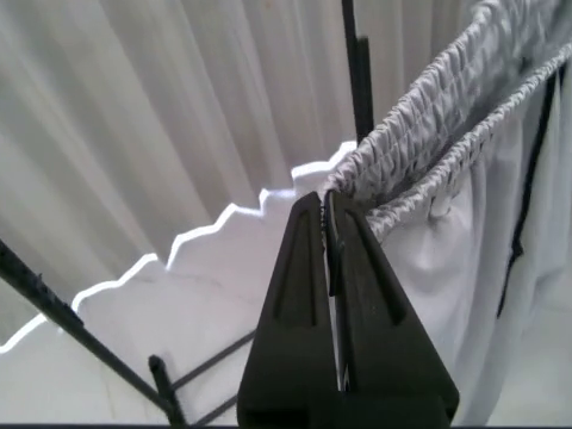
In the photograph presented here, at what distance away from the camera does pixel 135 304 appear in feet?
4.54

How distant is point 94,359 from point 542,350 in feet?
4.31

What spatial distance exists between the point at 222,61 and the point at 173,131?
0.28 metres

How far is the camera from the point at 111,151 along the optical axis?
4.048 feet

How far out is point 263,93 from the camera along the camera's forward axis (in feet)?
4.51

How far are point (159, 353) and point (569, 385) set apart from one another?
44.02 inches

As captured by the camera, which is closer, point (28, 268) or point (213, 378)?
point (28, 268)

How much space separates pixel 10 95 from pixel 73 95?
151 mm

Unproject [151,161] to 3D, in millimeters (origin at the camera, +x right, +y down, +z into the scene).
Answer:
(-454, -181, 1320)

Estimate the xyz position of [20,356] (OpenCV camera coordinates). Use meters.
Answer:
(-0.904, 0.487, 1.313)

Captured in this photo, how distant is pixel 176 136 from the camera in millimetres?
1317

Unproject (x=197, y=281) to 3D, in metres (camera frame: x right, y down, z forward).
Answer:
(-0.317, 0.243, 1.396)

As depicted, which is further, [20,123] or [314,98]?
[314,98]

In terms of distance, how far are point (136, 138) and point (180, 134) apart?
14.4 centimetres

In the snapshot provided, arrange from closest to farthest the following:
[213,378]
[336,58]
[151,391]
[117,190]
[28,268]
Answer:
1. [28,268]
2. [151,391]
3. [213,378]
4. [117,190]
5. [336,58]

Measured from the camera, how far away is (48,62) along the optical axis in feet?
3.41

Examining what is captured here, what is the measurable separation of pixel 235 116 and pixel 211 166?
210 millimetres

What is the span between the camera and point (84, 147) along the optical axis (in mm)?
1178

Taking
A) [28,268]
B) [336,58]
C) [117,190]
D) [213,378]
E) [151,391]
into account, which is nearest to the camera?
[28,268]

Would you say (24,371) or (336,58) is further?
(336,58)

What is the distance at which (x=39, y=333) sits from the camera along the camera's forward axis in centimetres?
137.2

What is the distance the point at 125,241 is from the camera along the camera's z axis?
1.42 meters

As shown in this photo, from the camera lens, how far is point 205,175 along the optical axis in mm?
1453
